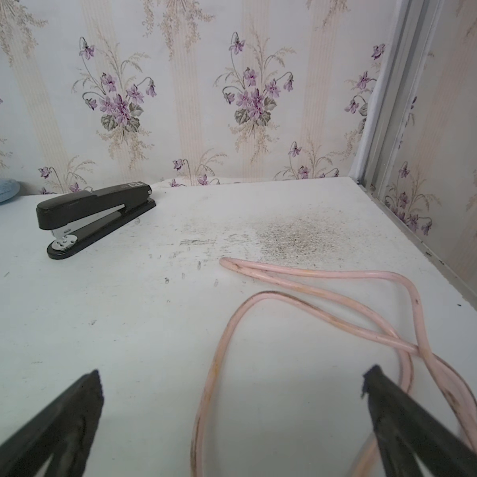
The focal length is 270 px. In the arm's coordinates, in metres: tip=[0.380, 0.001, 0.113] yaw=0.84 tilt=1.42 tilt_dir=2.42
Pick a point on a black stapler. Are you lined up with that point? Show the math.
Black stapler: at (82, 216)
Going straight down, the gripper lands: below the image
Gap right in the image ~ -0.183 m
Gap up in the image ~ 0.228 m
Image right, in the arm's axes = (cos(yaw), sin(yaw)) = (cos(0.84), sin(0.84)) = (0.667, 0.745)
Image up, in the arm's axes = (-sin(yaw), cos(yaw)) = (-0.745, 0.667)
Move = gap right * image right + gap up * image up = -0.183 * (0.667, 0.745) + 0.228 * (-0.745, 0.667) = (-0.292, 0.016) m
Target = tip + move = (0.380, 0.001) + (-0.292, 0.016) = (0.088, 0.017) m
Distance to move = sqrt((-0.292)**2 + 0.016**2) = 0.292 m
Lined up (within 0.02 m)? 0.292 >= 0.02, so no
